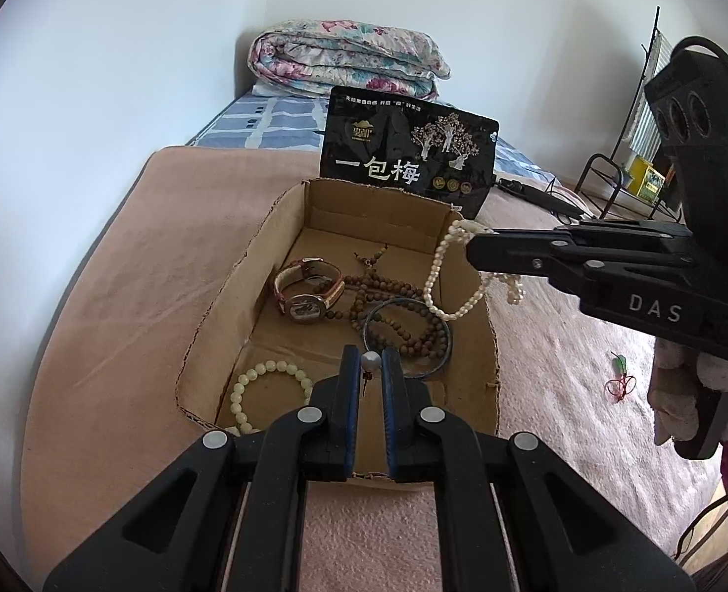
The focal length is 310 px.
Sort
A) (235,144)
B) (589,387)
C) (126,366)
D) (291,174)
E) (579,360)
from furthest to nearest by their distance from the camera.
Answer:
1. (235,144)
2. (291,174)
3. (579,360)
4. (589,387)
5. (126,366)

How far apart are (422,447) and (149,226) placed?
14.38 inches

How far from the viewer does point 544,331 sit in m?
0.285

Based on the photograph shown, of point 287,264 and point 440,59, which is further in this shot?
point 440,59

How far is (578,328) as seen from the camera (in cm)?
29.6

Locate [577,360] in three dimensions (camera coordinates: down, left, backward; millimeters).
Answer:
(73, -228, -264)

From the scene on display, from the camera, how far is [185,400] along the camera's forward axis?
13.2 centimetres

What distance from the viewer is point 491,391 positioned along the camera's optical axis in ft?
0.530

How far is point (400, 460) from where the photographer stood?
0.070 metres

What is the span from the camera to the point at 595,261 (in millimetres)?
87

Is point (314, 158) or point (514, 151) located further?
point (514, 151)

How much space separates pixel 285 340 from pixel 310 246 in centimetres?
11.6

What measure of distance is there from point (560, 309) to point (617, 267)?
0.928 feet

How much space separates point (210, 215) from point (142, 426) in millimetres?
254

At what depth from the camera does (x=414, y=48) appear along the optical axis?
79.5cm

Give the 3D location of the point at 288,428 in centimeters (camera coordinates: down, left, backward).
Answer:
(3.6, 2.0, -7.4)

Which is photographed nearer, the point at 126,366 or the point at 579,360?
the point at 126,366

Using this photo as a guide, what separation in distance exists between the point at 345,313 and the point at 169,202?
28.7cm

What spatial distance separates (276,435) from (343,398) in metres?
0.024

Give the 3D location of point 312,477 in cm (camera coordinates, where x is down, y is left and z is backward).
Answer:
(4.8, 1.4, -6.9)

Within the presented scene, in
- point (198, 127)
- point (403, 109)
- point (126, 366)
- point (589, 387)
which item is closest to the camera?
point (126, 366)

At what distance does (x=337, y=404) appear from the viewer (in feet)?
0.283

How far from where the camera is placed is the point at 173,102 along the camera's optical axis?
409 mm
